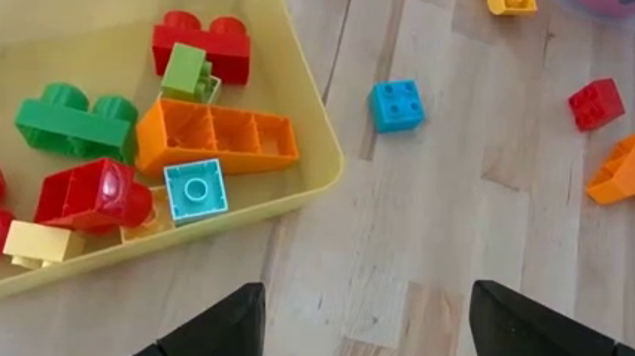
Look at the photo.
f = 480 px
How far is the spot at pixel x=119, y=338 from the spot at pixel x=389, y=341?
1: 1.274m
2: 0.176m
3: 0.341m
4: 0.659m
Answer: 2
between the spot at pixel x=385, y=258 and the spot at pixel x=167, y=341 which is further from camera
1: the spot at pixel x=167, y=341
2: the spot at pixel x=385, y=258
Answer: 2
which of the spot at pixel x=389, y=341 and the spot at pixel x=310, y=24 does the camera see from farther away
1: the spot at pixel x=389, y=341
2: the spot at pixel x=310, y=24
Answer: 2
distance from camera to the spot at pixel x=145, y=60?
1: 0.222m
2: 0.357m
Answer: 2
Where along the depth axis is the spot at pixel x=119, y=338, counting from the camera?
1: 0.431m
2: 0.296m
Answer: 2
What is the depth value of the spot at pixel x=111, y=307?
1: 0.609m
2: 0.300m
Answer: 2
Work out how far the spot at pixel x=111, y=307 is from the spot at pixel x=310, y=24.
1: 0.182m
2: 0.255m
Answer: 2
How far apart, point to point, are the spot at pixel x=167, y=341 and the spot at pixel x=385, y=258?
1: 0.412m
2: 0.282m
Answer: 2
